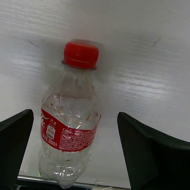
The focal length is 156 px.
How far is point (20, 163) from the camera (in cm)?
12.1
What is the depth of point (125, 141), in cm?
12.1
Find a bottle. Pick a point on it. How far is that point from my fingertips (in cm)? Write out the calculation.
Where the fingertips would meet: at (74, 113), depth: about 14.9 cm
Bottle: at (69, 126), depth: about 13.6 cm
Forward = object depth - fingertip depth = 13.6 - 14.9 = -1.3 cm
Right of the fingertips: about -0.3 cm
Down from the fingertips: about 1.0 cm
Distance = sqrt(forward^2 + right^2 + down^2) = sqrt((-1.3)^2 + (-0.3)^2 + 1.0^2) = 1.7 cm
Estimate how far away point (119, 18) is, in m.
0.137
